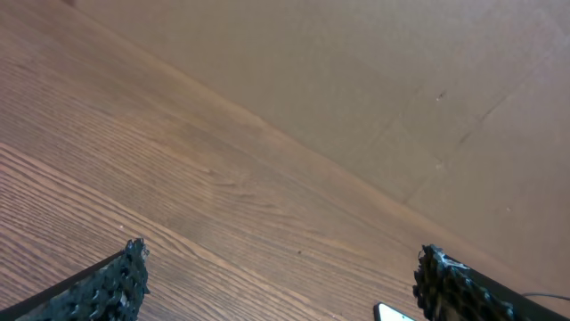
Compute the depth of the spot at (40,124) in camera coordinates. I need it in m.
Its depth is about 0.310 metres.
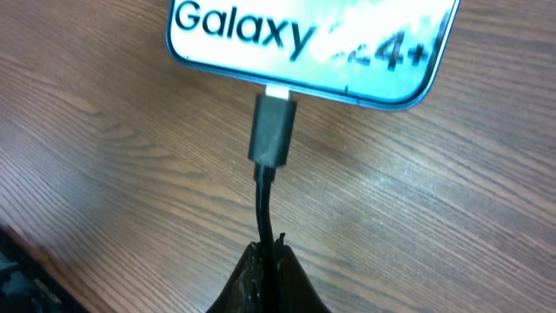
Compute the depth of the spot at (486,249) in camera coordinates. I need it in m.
Its depth is about 0.238 metres.
